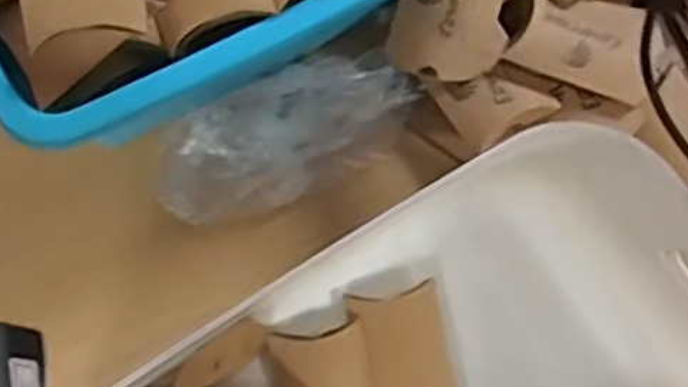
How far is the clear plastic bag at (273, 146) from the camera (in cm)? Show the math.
Opposite edges: (160, 203), (409, 78)
Physical size ≈ 16.8 cm
Size in pixels = √((409 − 160)² + (203 − 78)²) = 279 px
Focal length ≈ 910 px
Distance from the camera = focal length × physical size / size in pixels = 910 × 16.8 / 279 = 54.8 cm
